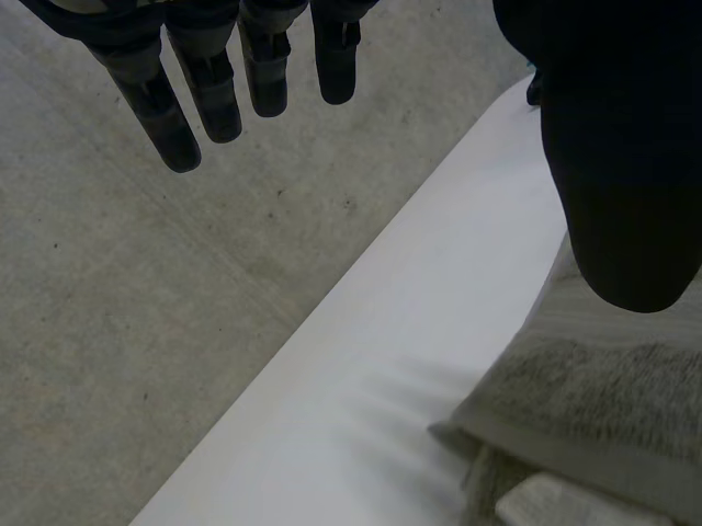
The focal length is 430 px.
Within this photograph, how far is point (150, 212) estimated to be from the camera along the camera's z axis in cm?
59.9

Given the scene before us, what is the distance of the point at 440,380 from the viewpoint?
1.003ft

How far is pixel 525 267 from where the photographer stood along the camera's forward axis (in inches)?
13.16

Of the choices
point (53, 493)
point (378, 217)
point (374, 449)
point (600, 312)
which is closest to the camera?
point (600, 312)

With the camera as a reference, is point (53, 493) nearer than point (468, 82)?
Yes

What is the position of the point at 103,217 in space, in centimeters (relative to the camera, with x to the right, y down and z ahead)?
(-33.3, -6.6, 57.4)

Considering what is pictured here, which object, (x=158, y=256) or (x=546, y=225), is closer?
(x=546, y=225)

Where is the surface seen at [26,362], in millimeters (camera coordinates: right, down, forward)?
(-402, 118, 527)

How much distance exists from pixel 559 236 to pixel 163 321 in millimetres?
509

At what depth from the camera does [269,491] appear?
14.26 inches

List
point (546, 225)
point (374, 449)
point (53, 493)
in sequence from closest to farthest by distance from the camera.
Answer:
1. point (374, 449)
2. point (546, 225)
3. point (53, 493)

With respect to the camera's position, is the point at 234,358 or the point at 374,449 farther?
the point at 234,358

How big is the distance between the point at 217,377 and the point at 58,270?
0.824 ft

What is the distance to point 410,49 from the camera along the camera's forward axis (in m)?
0.81

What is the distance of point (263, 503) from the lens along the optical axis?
1.163ft

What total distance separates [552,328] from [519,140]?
388 millimetres

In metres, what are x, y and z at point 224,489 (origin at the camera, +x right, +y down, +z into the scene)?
(-0.128, 0.223, 0.428)

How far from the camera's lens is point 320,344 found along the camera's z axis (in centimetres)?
53.9

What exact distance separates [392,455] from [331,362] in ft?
0.63

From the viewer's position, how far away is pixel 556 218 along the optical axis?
0.35m

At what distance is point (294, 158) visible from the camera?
0.69 meters

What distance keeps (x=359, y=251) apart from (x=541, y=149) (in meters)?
0.33

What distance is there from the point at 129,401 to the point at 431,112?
2.287ft
